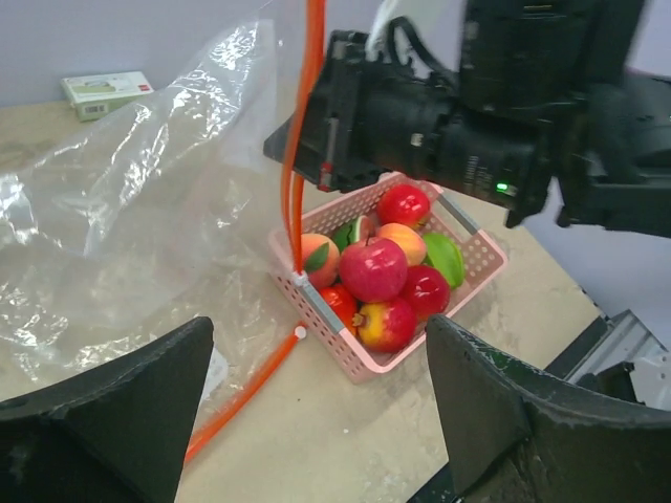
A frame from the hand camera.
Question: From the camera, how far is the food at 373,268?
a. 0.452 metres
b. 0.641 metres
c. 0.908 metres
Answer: a. 0.452 metres

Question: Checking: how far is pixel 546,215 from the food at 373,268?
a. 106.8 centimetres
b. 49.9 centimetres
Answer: b. 49.9 centimetres

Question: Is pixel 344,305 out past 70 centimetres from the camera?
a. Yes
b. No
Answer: b. No

